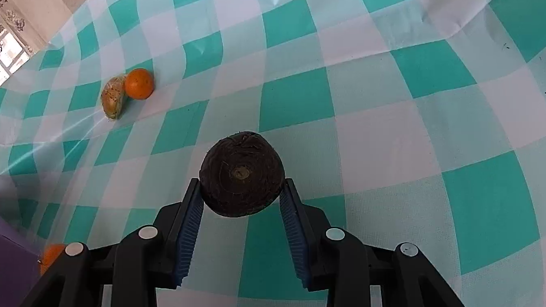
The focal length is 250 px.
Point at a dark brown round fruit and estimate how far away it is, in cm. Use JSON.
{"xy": [240, 173], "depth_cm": 11.5}
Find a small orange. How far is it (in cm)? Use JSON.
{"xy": [139, 83], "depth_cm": 30.4}
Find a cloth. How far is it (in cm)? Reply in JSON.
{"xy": [376, 20], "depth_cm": 19.7}
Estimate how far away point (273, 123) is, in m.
0.18
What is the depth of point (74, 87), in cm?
37.2
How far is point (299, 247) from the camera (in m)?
0.08
